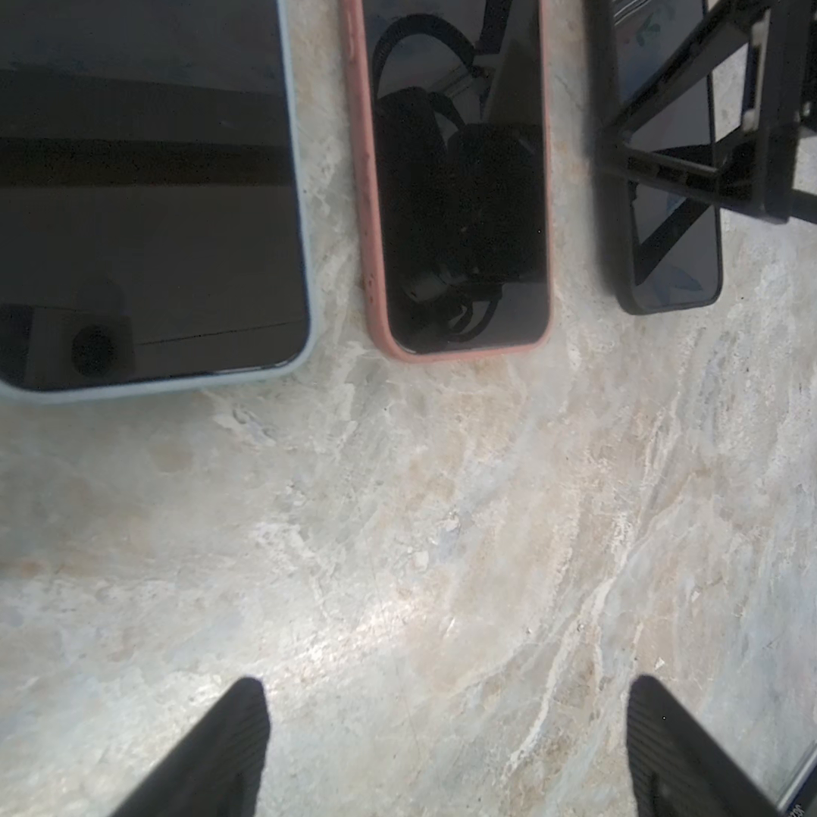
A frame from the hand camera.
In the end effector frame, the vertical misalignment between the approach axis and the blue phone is 0.083 m up.
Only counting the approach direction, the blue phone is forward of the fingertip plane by 0.061 m.
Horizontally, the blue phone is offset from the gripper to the left.
